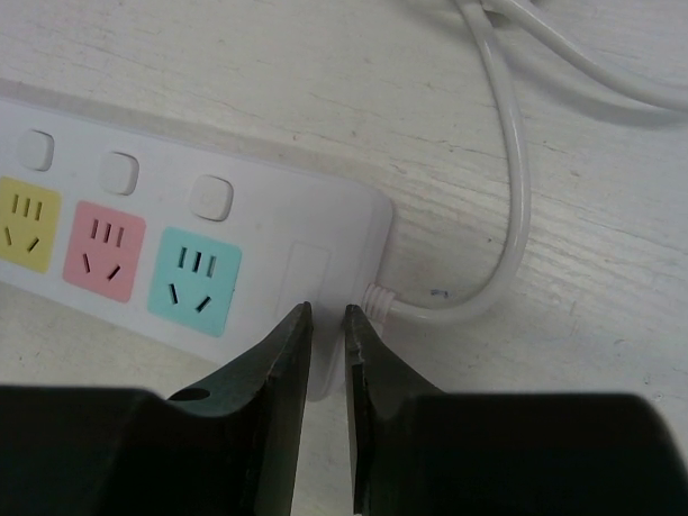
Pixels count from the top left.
Could you estimate how far the surface at 536,347 is from the camera? No need to be exact. Reply in plain English. -> Relative to the camera, the surface at 536,347 sits at a depth of 161 millimeters.
distance camera the surface at 657,78
No need to be exact. Reply in plain English. -> Looking through the camera, the surface at 657,78 is about 150 millimeters away.
Is the surface at 397,44 more than 340 millimeters from where the picture was taken? Write 1 for yes and 0 for no. -> 0
In terms of distance to the camera, which is greater: the surface at 541,39 or the surface at 35,10? Reply in plain English. -> Of the surface at 541,39 and the surface at 35,10, the one with the larger depth is the surface at 35,10.
The surface at 50,66 or the surface at 81,247, farther from camera? Reply in plain English. -> Of the surface at 50,66 and the surface at 81,247, the one sitting further away is the surface at 50,66.
